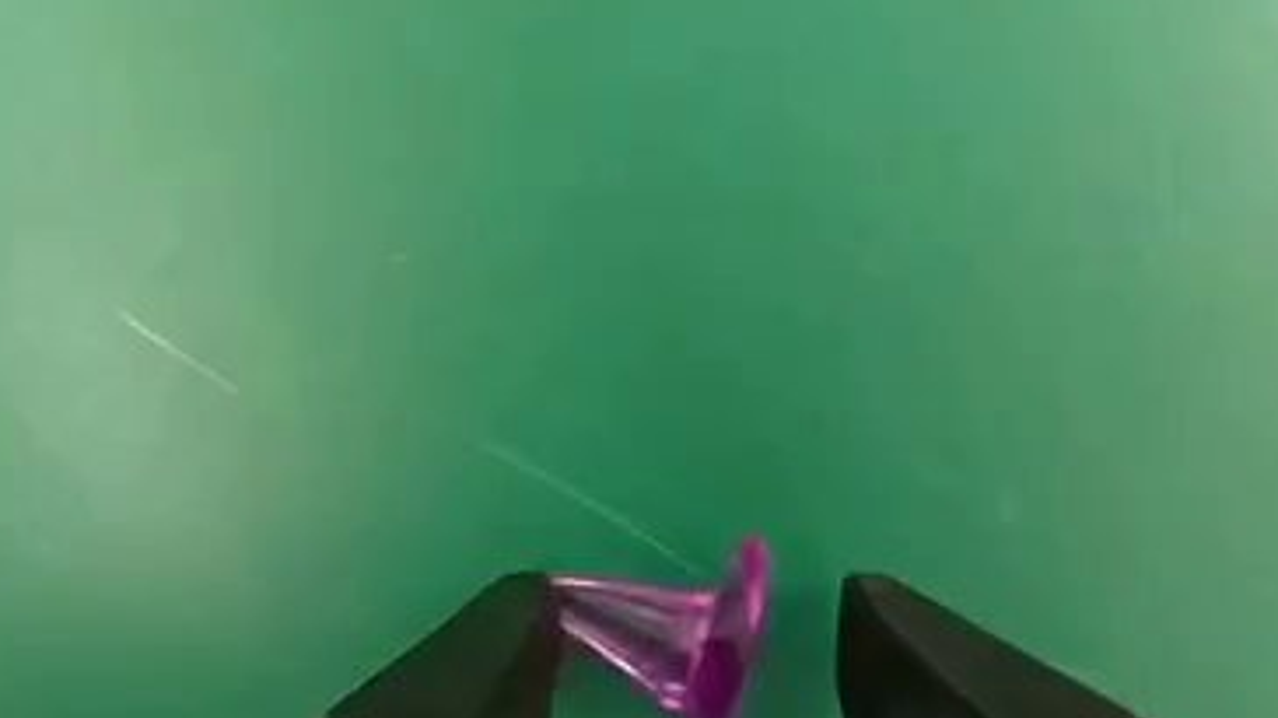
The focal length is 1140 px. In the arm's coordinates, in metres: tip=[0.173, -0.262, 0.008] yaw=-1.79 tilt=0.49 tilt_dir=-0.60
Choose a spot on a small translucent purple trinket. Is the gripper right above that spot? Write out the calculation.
Small translucent purple trinket: at (688, 653)
Where the gripper would land: (682, 629)
Offset right in the picture ≈ 0.001 m
Offset up in the picture ≈ -0.003 m
Picture right, in the arm's axes = (cos(yaw), sin(yaw)) = (cos(-1.79), sin(-1.79)) = (-0.217, -0.976)
Picture up, in the arm's axes = (-sin(yaw), cos(yaw)) = (0.976, -0.217)
Move = offset right × picture right + offset up × picture up = 0.001 × (-0.217, -0.976) + (-0.003) × (0.976, -0.217) = (-0.003, 0.000) m
Goal = tip + move = (0.173, -0.262) + (-0.003, 0.000) = (0.170, -0.262) m
Distance to move = √((-0.003)² + 0.000²) = 0.003 m
Lined up (within 0.02 m)? 0.003 < 0.02, so yes
